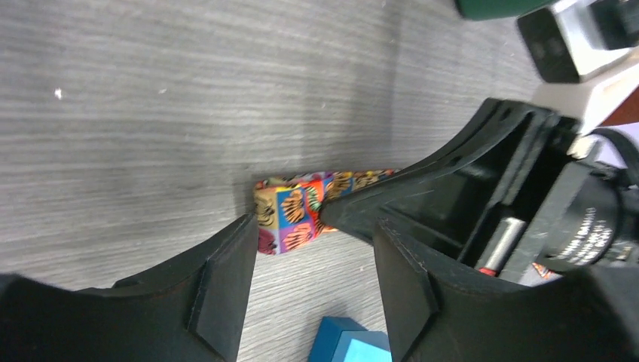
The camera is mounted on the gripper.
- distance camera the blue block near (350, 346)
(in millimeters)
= 214
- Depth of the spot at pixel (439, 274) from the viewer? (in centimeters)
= 7.7
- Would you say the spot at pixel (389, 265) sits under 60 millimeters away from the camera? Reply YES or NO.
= NO
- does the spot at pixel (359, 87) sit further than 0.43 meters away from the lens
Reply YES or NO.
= NO
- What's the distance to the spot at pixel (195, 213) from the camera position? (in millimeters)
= 163
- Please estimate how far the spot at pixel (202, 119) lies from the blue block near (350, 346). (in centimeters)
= 16.9
